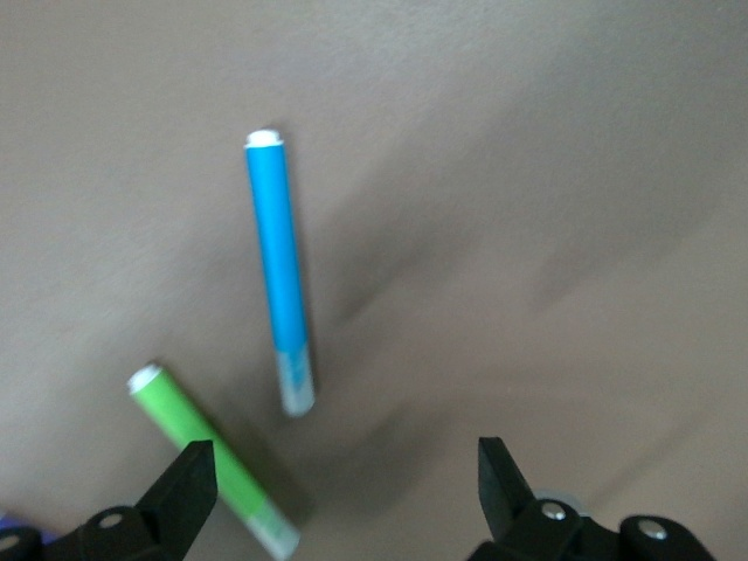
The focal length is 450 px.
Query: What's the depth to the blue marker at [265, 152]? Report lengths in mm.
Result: 184
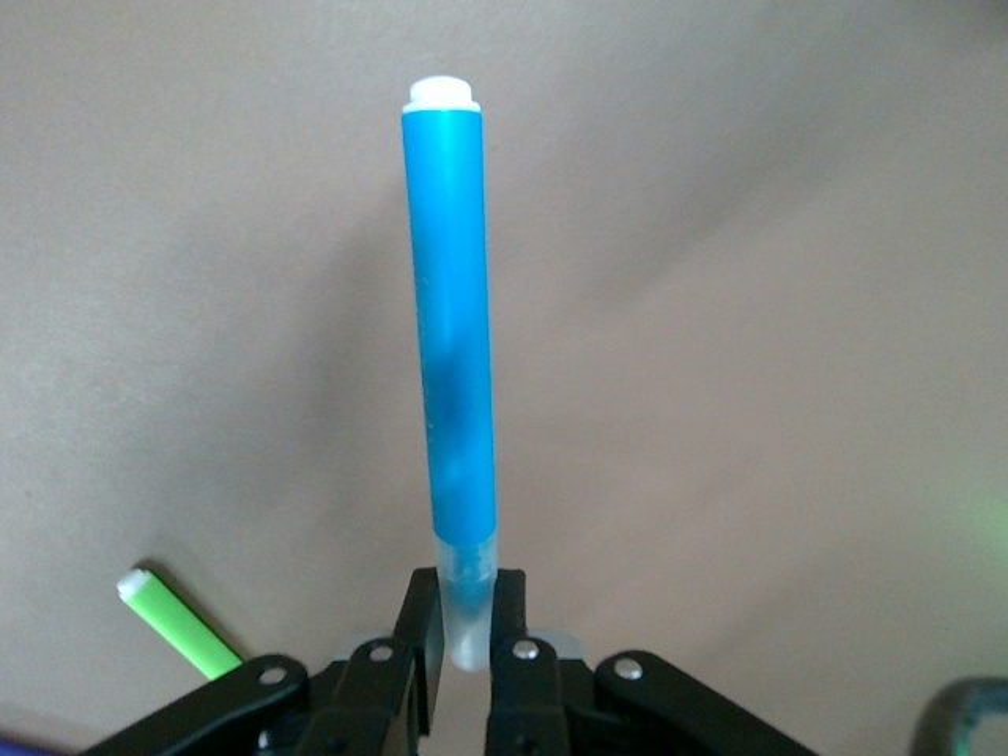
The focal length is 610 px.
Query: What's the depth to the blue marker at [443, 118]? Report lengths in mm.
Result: 108
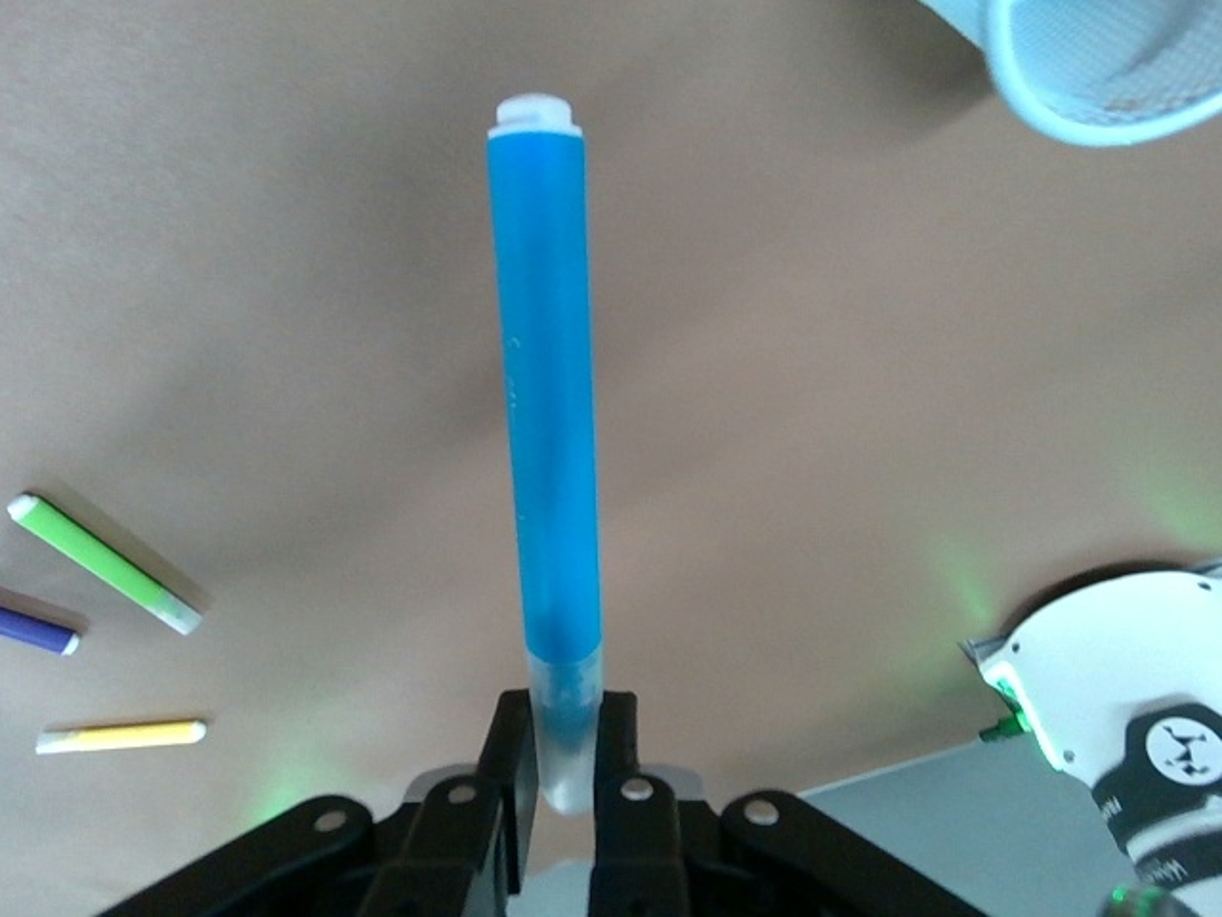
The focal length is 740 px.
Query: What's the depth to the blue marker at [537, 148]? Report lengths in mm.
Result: 106
